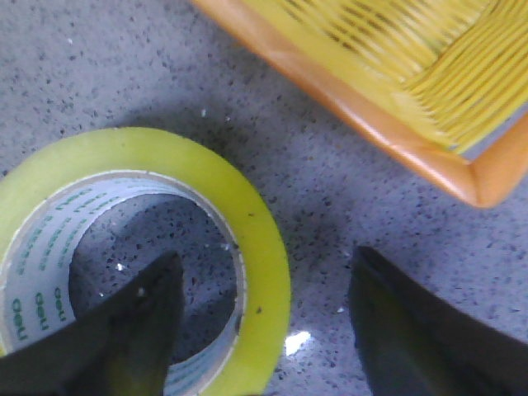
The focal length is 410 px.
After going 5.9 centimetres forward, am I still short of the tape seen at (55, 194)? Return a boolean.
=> False
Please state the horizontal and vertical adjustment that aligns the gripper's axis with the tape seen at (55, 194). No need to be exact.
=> Left 7 centimetres and up 2 centimetres.
